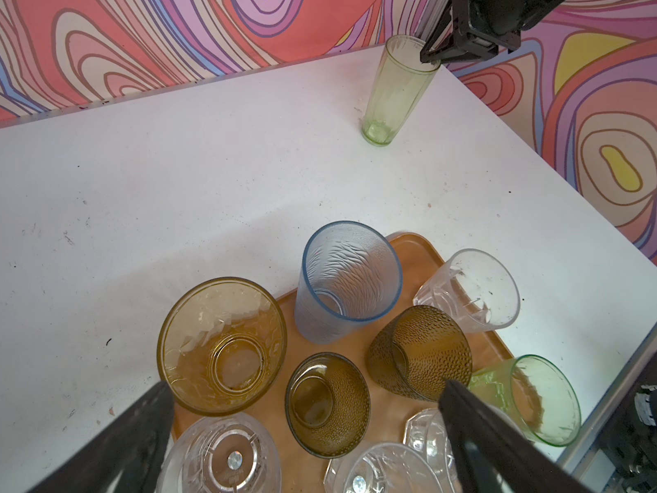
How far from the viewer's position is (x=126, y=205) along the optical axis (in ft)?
1.149

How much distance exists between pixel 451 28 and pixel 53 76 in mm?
582

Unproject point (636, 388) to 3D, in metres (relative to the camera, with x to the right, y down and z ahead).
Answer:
(0.405, 0.176, 0.404)

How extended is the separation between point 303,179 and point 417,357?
0.930ft

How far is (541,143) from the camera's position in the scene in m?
0.645

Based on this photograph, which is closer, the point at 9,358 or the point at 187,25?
the point at 9,358

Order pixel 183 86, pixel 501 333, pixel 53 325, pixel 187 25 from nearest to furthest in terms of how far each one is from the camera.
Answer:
pixel 53 325 < pixel 501 333 < pixel 187 25 < pixel 183 86

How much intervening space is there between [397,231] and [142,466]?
40.1 cm

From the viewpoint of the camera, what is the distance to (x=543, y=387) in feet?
1.033

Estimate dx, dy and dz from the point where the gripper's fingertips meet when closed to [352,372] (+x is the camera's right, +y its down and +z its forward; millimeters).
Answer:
(30, 59, 165)

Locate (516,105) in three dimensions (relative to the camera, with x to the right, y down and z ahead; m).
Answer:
(0.419, -0.298, 0.654)

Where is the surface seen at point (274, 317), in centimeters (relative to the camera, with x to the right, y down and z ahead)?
(-4.1, 5.0, 20.7)

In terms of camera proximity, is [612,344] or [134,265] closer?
[134,265]

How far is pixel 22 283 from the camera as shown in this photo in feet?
0.932

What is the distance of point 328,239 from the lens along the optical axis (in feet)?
0.820

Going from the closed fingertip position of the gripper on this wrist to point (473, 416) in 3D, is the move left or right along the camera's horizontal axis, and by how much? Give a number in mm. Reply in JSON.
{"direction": "right", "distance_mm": 48}

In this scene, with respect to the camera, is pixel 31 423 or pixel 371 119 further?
pixel 371 119

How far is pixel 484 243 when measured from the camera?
464 millimetres

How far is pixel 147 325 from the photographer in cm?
29.7

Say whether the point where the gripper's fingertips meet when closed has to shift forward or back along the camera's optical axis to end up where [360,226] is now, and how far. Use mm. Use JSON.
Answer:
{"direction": "forward", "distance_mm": 152}

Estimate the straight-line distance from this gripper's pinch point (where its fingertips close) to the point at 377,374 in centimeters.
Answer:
21.8

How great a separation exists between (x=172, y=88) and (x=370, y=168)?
0.375m

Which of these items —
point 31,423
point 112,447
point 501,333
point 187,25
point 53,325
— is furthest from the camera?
point 187,25

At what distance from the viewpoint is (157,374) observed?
281mm

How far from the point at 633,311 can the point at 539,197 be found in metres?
0.210

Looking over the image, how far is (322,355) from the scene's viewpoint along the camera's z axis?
0.827ft

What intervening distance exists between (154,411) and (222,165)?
38.5 centimetres
